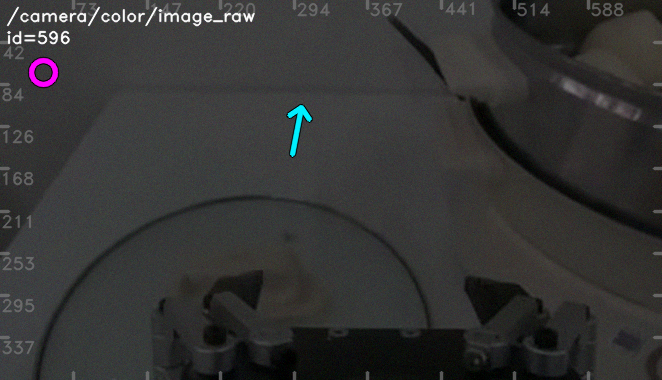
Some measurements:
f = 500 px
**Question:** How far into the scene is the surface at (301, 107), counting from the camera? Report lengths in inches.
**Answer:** 25.0 inches

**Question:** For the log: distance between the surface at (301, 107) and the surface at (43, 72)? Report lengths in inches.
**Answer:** 13.1 inches

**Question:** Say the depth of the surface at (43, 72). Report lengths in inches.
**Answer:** 25.1 inches

